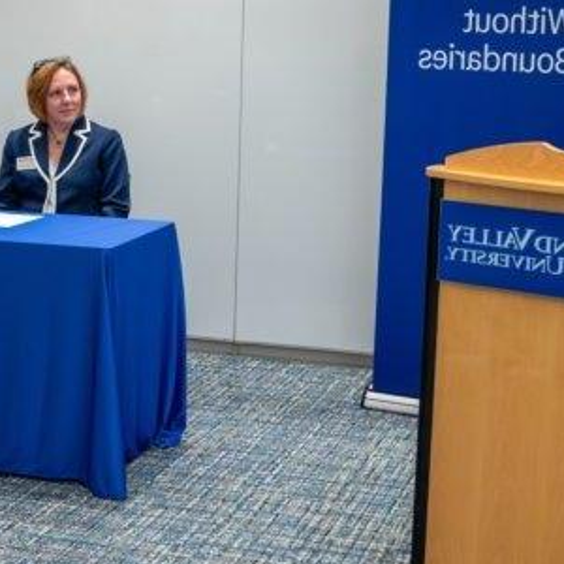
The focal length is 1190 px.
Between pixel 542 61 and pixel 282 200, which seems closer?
pixel 542 61

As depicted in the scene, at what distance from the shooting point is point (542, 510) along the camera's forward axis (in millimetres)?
2796

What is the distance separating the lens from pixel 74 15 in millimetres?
5641

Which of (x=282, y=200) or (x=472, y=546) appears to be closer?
(x=472, y=546)

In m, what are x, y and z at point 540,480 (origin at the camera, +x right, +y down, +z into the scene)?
(0.60, 0.46, 2.79)

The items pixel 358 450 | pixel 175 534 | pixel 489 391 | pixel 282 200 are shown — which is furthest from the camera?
pixel 282 200

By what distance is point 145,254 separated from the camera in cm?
397

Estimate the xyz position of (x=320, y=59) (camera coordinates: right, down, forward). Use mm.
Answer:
(174, -1009, 5342)

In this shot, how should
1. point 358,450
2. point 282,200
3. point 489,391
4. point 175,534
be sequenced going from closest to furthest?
1. point 489,391
2. point 175,534
3. point 358,450
4. point 282,200

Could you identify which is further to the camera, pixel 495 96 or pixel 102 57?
pixel 102 57

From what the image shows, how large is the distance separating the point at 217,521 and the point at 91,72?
2.75 meters

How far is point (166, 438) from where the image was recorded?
429 centimetres

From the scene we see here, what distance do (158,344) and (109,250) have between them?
58 cm

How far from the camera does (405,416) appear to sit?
4.81 metres

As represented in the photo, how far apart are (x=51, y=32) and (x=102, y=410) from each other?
8.52 feet

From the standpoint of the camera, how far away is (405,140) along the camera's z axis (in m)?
4.74

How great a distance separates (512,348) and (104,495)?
5.14ft

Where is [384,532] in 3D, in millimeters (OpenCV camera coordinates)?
(304, 742, 3589)

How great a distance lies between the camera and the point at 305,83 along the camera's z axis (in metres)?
5.38

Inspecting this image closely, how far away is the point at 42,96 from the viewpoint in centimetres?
465

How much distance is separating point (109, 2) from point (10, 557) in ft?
9.98

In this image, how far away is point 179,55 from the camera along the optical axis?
18.2 feet

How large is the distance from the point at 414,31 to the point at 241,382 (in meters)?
1.68
